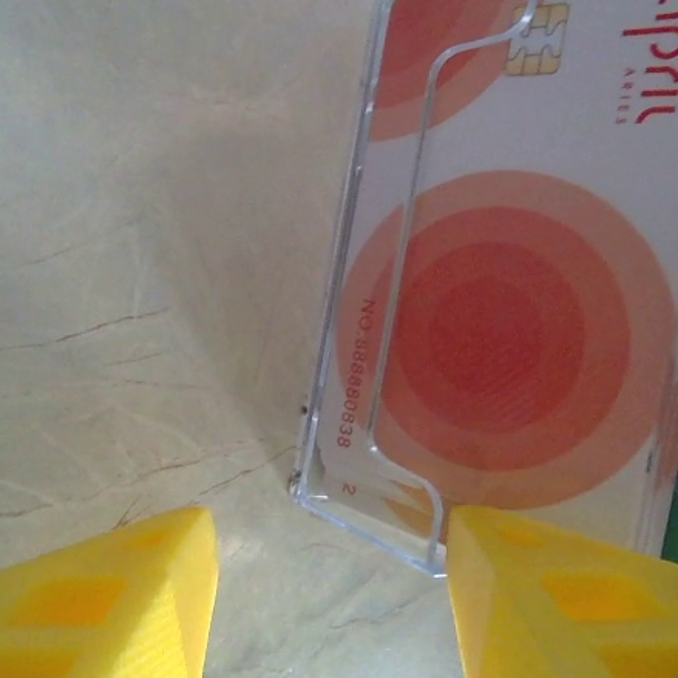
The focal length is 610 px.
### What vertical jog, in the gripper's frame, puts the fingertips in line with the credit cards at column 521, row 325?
up: 2.9 centimetres

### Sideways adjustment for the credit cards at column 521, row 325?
right: 1 inch

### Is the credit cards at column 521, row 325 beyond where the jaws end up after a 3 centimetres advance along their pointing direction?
no

